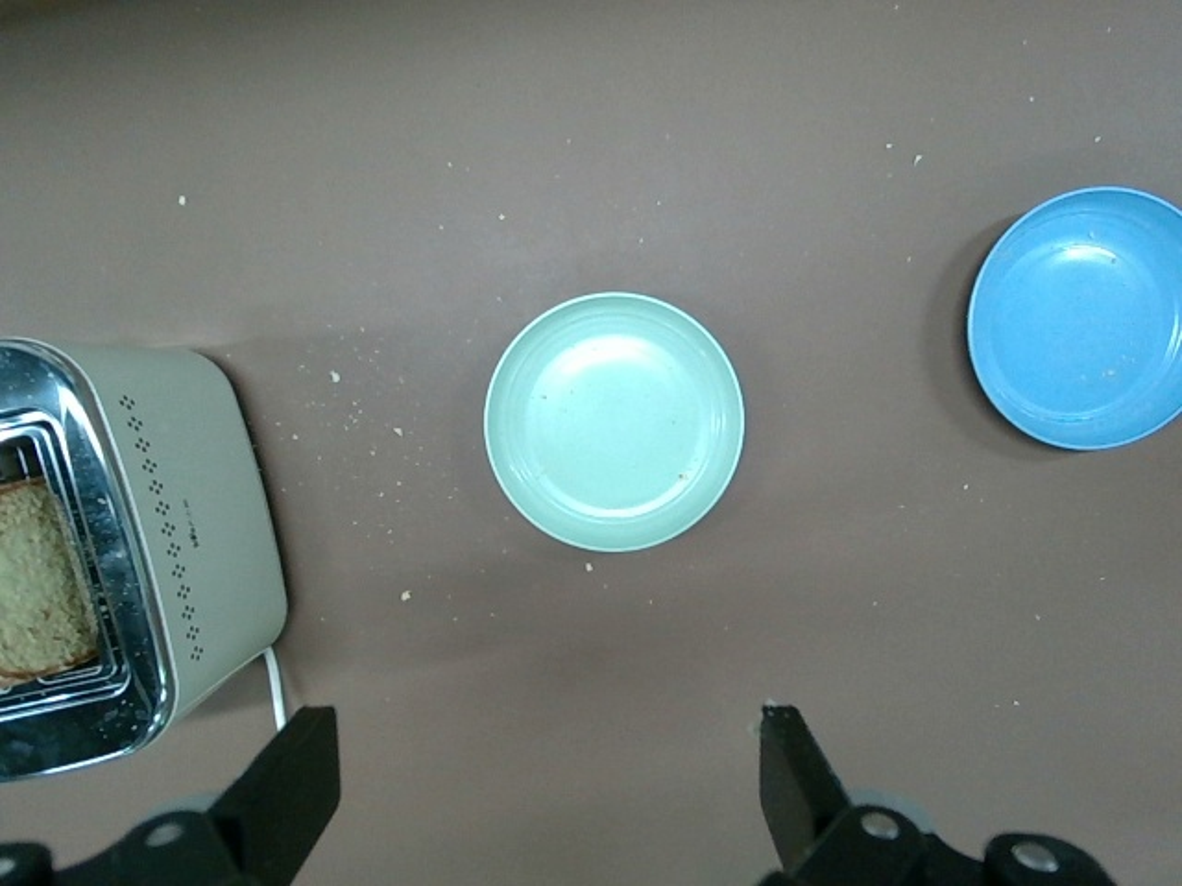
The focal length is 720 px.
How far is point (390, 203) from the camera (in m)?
0.55
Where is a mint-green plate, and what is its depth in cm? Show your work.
Location: (614, 407)
Edge pixels: (523, 513), (705, 330)
Apparent size = √((705 − 523)² + (513 − 330)²) = 258 px
True size ≈ 19.9 cm
Depth = focal length × true size / apparent size = 720 × 19.9 / 258 = 55.5 cm
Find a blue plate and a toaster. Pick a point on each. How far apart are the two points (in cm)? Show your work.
Blue plate: at (1077, 294), depth ≈ 55.4 cm
Toaster: at (133, 438), depth ≈ 41.8 cm
Offset across the image ≈ 65.8 cm
Depth offset = 55.4 − 41.8 = 13.6 cm
Distance = √(offset across the image² + depth offset²) = √(65.8² + 13.6²) = 67.2 cm
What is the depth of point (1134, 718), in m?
0.60
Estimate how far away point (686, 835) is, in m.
0.61
